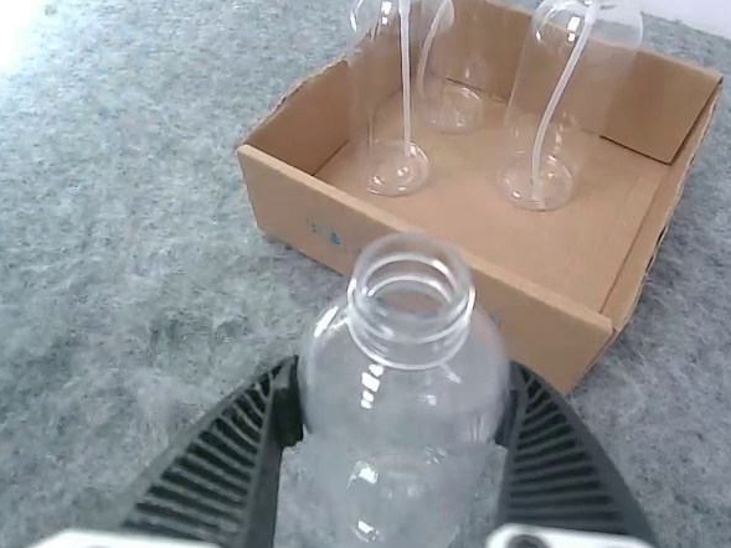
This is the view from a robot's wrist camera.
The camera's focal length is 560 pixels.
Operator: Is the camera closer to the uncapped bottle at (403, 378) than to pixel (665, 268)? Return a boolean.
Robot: true
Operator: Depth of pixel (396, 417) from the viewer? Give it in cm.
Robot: Pixel (396, 417) sits about 11.3 cm away.
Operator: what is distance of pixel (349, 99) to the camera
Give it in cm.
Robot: Around 28.4 cm.
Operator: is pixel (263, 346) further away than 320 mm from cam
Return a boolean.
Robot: false
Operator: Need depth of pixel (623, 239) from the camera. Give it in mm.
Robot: Its depth is about 270 mm.
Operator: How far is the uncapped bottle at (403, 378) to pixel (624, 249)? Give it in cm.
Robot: 19.6 cm or so.
